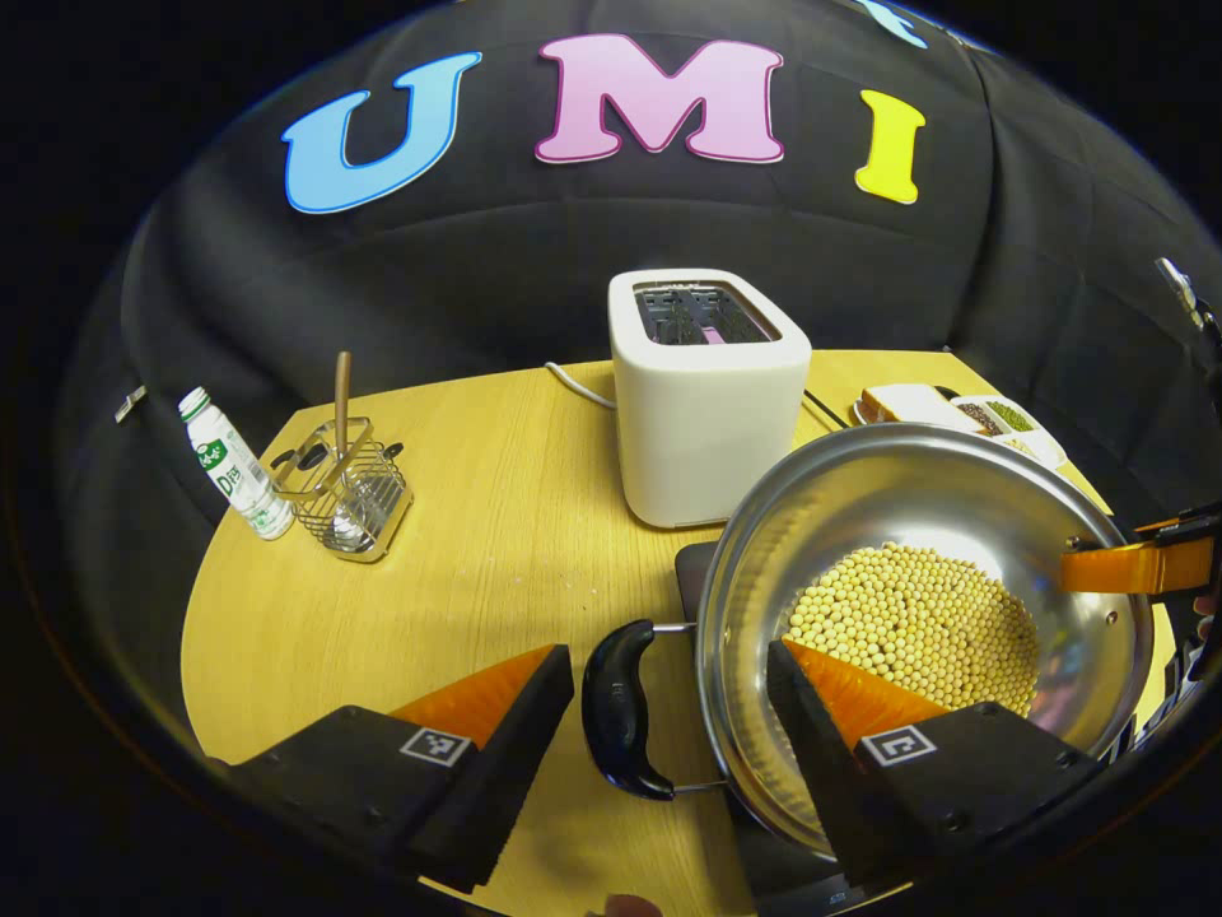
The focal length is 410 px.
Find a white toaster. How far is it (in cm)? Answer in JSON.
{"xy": [712, 352], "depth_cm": 22.3}
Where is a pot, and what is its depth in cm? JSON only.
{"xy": [920, 485], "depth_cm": 21.9}
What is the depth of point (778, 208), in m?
0.500
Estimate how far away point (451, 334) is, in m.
0.544
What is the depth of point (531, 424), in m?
0.430
